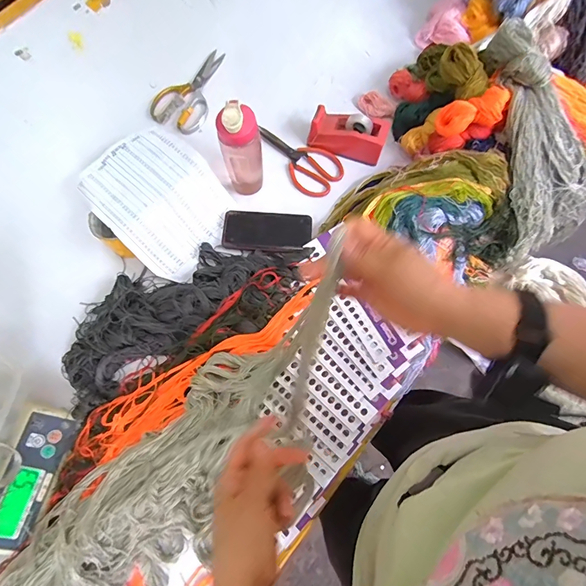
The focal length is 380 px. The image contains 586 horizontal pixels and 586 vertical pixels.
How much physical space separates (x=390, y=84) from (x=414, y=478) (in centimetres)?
78.8

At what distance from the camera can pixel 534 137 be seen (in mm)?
648

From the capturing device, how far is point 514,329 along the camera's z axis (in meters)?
0.320

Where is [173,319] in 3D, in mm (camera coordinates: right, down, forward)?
(-209, 45, 655)

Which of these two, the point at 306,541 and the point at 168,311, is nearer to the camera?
the point at 168,311

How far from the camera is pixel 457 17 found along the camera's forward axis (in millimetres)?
822

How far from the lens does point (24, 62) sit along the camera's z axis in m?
0.843

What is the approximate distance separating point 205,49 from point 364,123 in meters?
0.434

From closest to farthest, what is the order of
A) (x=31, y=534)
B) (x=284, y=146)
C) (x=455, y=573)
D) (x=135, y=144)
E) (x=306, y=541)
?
(x=455, y=573) → (x=31, y=534) → (x=135, y=144) → (x=284, y=146) → (x=306, y=541)

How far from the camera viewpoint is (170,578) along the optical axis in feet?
1.830

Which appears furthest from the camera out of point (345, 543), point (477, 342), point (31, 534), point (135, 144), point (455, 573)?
point (135, 144)

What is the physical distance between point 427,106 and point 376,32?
30.2 cm

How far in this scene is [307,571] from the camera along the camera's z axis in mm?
1115

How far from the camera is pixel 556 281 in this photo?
1.249 m

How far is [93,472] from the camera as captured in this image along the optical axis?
0.553 m

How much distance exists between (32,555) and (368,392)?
0.518m

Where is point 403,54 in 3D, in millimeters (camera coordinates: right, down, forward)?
(260, -560, 880)

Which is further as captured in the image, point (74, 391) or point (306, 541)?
point (306, 541)

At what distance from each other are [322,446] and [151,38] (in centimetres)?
96.4

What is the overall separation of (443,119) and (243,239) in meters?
0.424

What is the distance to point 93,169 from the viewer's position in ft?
2.251

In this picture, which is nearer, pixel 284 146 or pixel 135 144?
pixel 135 144

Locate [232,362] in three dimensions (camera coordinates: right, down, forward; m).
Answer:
(-0.097, 0.111, 0.603)
